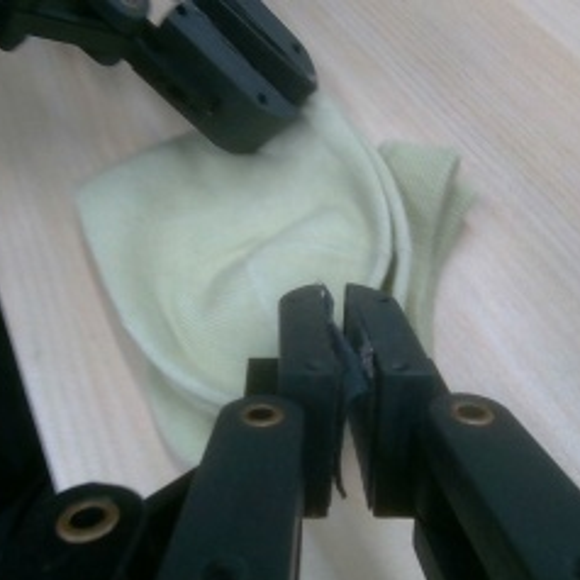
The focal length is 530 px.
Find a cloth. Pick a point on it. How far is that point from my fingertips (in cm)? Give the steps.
Where the fingertips would meet: pixel (326, 323), depth ≈ 11.2 cm
Cloth: pixel (218, 227), depth ≈ 14.6 cm
Ahead = object depth - fingertip depth = 14.6 - 11.2 = 3.4 cm
Right of the fingertips ≈ -2.7 cm
Down from the fingertips ≈ -2.4 cm
Total distance = √(ahead² + right² + down²) = √(3.4² + (-2.7)² + (-2.4)²) = 5.0 cm
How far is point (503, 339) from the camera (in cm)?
13.1
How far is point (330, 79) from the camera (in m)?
0.175
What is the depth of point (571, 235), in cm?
14.0
